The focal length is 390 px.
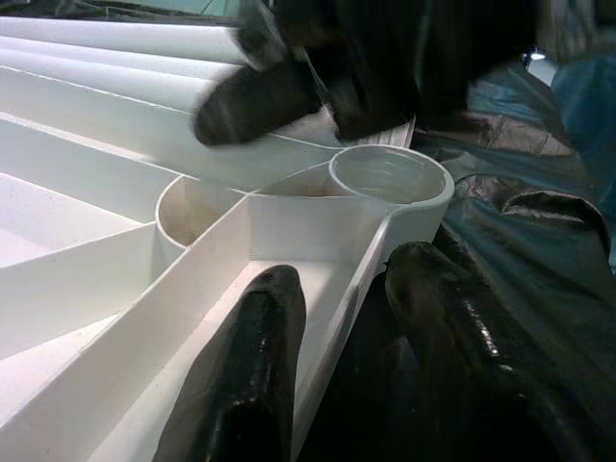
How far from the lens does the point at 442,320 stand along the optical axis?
69mm

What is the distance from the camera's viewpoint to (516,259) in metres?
0.206

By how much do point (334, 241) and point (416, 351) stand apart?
0.092 m

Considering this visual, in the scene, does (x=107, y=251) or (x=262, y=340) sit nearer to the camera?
(x=262, y=340)

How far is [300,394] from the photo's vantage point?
0.304 feet

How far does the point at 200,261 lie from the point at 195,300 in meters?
0.014

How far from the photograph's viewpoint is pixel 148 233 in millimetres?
152

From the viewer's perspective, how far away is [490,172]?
0.907 feet

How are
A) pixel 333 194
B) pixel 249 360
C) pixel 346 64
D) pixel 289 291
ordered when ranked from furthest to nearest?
pixel 333 194, pixel 346 64, pixel 289 291, pixel 249 360

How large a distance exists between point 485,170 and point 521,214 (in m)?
0.050

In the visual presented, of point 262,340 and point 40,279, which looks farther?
point 40,279

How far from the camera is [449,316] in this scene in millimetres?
68

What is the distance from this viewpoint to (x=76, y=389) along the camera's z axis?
3.82 inches

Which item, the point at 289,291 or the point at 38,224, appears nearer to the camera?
the point at 289,291

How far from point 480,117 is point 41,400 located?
35.6 centimetres

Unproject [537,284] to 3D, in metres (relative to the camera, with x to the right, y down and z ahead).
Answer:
(0.112, 0.026, 0.192)

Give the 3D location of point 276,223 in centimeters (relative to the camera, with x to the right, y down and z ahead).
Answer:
(-1.6, -0.3, 17.1)

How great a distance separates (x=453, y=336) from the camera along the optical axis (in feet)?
0.215

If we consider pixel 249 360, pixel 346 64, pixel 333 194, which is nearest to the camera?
pixel 249 360

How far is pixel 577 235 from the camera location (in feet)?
0.751

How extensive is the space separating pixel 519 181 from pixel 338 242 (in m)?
0.169

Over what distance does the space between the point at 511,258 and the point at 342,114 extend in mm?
133

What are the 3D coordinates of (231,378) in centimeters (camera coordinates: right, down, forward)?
(-1.2, 2.2, 5.9)
